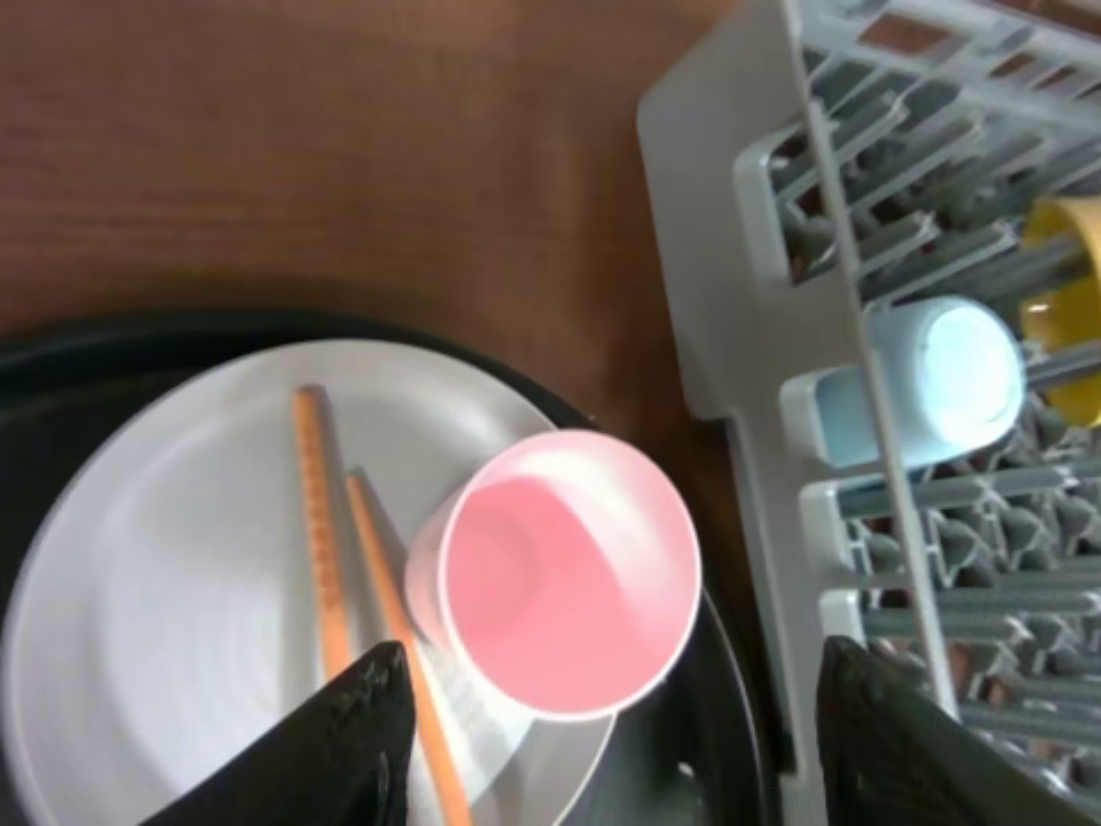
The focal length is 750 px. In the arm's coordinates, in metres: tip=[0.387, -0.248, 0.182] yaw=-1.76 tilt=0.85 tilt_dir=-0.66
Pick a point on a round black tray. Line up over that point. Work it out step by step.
Round black tray: pixel (1, 416)
Going straight down, the gripper lands at: (370, 646)
Offset right in the image: about -0.112 m
Offset up in the image: about 0.065 m
Image right, in the arm's axes = (cos(yaw), sin(yaw)) = (cos(-1.76), sin(-1.76)) = (-0.188, -0.982)
Image up, in the arm's axes = (-sin(yaw), cos(yaw)) = (0.982, -0.188)
Move = offset right * image right + offset up * image up = -0.112 * (-0.188, -0.982) + 0.065 * (0.982, -0.188) = (0.085, 0.098) m
New position = tip + move = (0.387, -0.248) + (0.085, 0.098) = (0.472, -0.150) m
Length of the move = sqrt(0.085^2 + 0.098^2) = 0.130 m
Lined up already (within 0.02 m)? 0.130 >= 0.02, so no
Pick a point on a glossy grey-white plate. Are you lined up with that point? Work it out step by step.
Glossy grey-white plate: pixel (157, 664)
Going straight down, the gripper lands at: (370, 646)
Offset right in the image: about -0.062 m
Offset up in the image: about -0.005 m
Image right, in the arm's axes = (cos(yaw), sin(yaw)) = (cos(-1.76), sin(-1.76)) = (-0.188, -0.982)
Image up, in the arm's axes = (-sin(yaw), cos(yaw)) = (0.982, -0.188)
Move = offset right * image right + offset up * image up = -0.062 * (-0.188, -0.982) + (-0.005) * (0.982, -0.188) = (0.007, 0.062) m
New position = tip + move = (0.387, -0.248) + (0.007, 0.062) = (0.394, -0.186) m
Length of the move = sqrt(0.007^2 + 0.062^2) = 0.062 m
Lined up (within 0.02 m)? 0.062 >= 0.02, so no
